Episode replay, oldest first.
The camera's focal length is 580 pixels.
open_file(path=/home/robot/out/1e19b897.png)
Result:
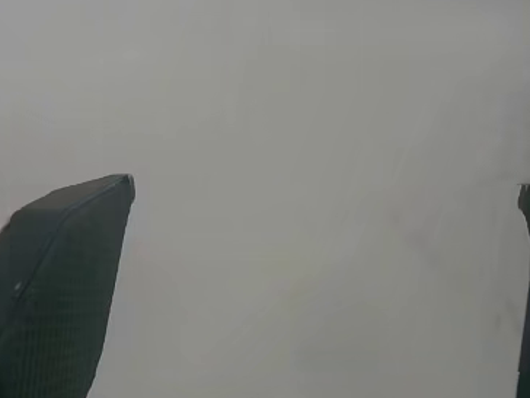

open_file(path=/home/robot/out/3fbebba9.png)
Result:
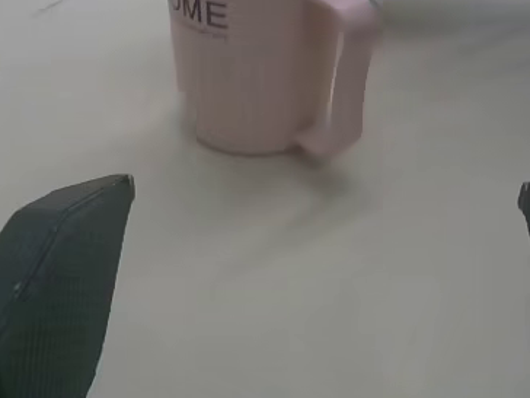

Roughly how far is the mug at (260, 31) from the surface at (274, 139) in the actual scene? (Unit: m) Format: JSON {"answer_m": 0.052}
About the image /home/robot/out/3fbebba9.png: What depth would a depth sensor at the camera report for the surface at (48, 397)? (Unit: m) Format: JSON {"answer_m": 0.070}
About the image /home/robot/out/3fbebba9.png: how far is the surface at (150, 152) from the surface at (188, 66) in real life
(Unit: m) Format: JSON {"answer_m": 0.052}
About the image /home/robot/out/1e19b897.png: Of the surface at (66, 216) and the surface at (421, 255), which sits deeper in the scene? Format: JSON {"answer": "surface at (421, 255)"}
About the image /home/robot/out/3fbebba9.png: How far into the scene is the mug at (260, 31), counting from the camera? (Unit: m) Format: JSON {"answer_m": 0.217}
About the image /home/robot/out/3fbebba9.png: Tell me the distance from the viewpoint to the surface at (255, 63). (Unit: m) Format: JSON {"answer_m": 0.226}
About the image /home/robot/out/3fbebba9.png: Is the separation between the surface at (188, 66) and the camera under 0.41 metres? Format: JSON {"answer": true}
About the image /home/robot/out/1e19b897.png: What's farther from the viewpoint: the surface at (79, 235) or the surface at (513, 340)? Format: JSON {"answer": "surface at (513, 340)"}
